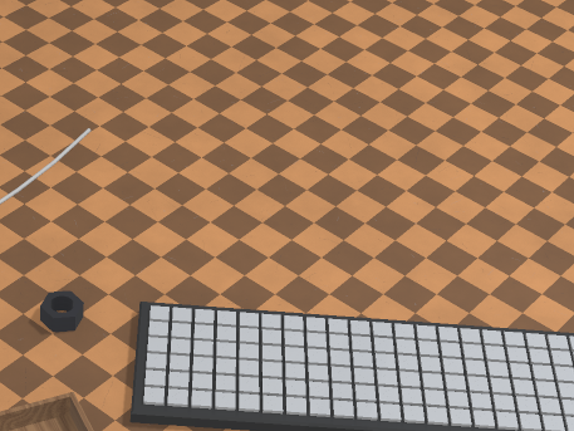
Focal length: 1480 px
1. How much is the distance from the nut @ (65, 304) to the keyboard @ (395, 381) (feet)? Just the number.
0.9
2. Compute the depth of the nut @ (65, 304) in camera coordinates. Measure in feet. Just the number.
4.1
3. How far away from the viewer does the keyboard @ (395, 381) sit (feet)? Just the number.
4.0
4. What's the distance from my viewpoint to the surface at (344, 86) (feet)? Just the number.
5.1
5. What depth does the camera see the surface at (65, 401) at (feet)? Just the number.
3.8
6. what is distance of the surface at (67, 147) to the camera
Measure in feet. Just the number.
4.7
